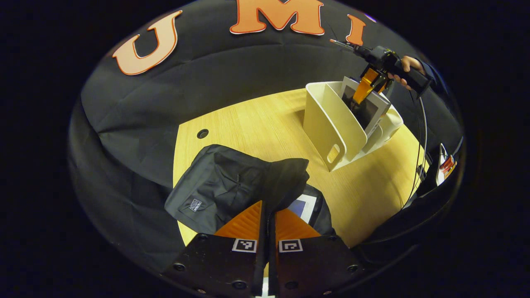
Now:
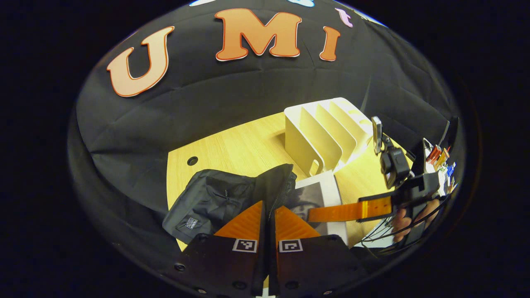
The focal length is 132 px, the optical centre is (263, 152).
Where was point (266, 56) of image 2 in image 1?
[287, 31]
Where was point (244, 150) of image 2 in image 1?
[259, 125]
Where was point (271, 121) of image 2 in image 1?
[291, 96]
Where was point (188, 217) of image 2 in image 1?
[192, 199]
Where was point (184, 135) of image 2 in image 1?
[196, 107]
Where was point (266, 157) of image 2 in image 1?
[281, 134]
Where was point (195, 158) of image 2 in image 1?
[206, 131]
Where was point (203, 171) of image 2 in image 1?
[212, 147]
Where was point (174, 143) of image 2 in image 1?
[185, 116]
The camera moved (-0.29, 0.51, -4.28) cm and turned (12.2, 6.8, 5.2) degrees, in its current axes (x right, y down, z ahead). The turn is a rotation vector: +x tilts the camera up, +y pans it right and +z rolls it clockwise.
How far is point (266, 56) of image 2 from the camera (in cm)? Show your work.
In image 1: (287, 31)
Lens distortion: too large to triangulate
Depth by eye ≈ 41.3 cm
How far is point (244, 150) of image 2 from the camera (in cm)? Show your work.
In image 1: (259, 125)
Lens distortion: small
Corrected for the turn = (259, 125) rotated by (-12.2, -6.8, -5.2) degrees = (242, 155)
Shift in y = 155 − 150 = 5 px, too small to triangulate
Depth by eye ≈ 57.6 cm
